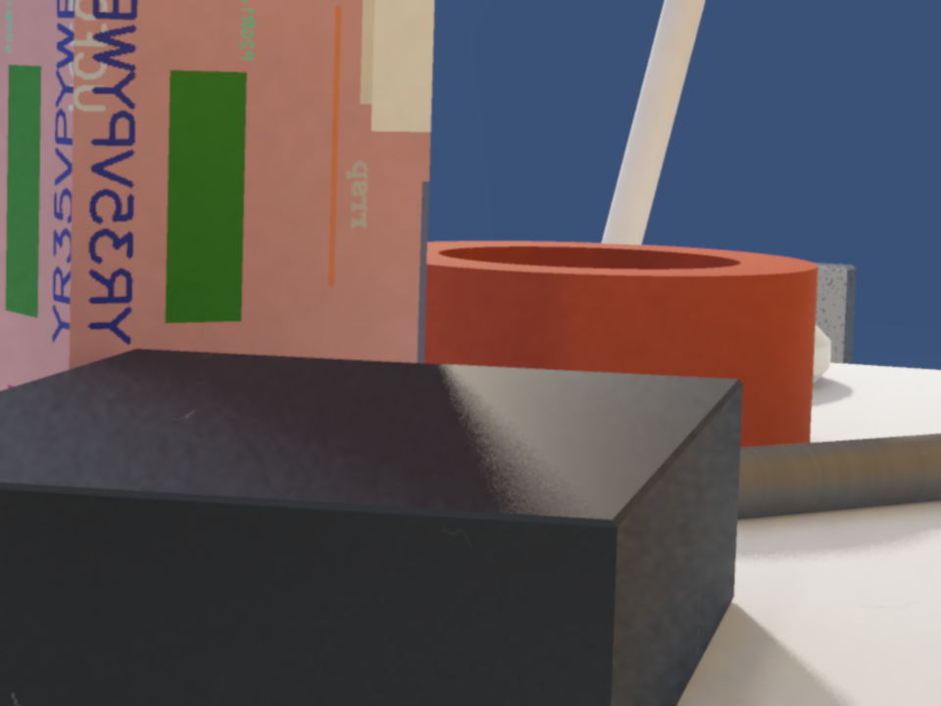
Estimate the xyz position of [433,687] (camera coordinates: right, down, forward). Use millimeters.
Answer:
(-5, 42, 347)

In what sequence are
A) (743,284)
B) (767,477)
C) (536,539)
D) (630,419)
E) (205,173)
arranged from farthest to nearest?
(743,284) → (767,477) → (205,173) → (630,419) → (536,539)

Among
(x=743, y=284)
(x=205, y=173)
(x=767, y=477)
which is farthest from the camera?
(x=743, y=284)

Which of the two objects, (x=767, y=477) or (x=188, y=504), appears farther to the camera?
(x=767, y=477)

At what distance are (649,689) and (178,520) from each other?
0.073 meters

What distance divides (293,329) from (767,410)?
16.2 centimetres

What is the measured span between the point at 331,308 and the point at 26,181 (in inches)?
2.51

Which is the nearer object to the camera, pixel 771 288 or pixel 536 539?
pixel 536 539

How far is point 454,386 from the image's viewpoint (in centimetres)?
47.5

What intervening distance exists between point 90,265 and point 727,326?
7.37 inches

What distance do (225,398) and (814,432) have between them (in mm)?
323

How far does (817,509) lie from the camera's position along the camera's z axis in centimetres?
60.5

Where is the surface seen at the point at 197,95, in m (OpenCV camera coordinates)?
(-0.052, -0.049, 0.525)

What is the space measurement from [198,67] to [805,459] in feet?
0.536

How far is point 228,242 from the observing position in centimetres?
53.2

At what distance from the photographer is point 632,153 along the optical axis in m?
0.857

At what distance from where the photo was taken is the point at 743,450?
59.4 cm

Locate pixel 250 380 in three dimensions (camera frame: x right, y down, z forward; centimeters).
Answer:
(-3.8, 0.5, 47.5)

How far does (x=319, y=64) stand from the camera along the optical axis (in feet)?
1.765

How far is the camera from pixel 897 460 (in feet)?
2.014

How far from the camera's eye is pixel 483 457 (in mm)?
392

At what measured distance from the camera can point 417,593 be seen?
13.64 inches

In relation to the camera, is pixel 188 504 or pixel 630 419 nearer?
pixel 188 504
